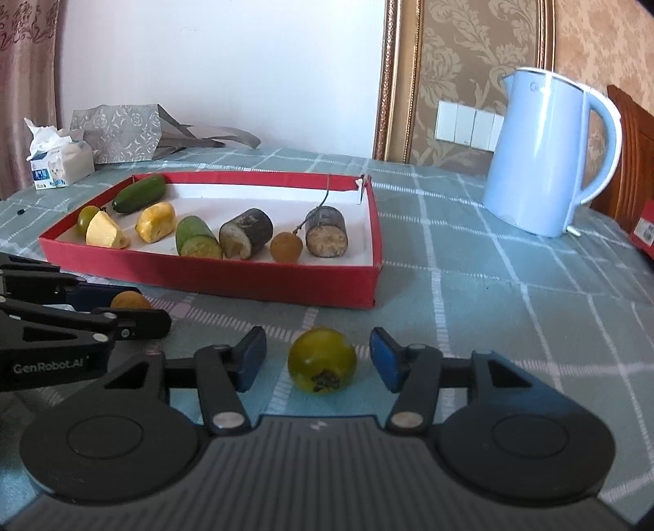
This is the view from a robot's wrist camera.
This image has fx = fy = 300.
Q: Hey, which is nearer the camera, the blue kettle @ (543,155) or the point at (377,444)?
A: point at (377,444)
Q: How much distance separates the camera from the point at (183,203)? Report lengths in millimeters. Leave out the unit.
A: 347
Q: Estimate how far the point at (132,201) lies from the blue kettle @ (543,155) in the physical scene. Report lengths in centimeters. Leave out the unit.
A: 53.7
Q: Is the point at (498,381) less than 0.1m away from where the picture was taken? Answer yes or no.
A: yes
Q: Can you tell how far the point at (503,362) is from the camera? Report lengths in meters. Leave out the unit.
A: 0.074
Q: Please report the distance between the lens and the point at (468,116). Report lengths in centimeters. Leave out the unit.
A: 56.3
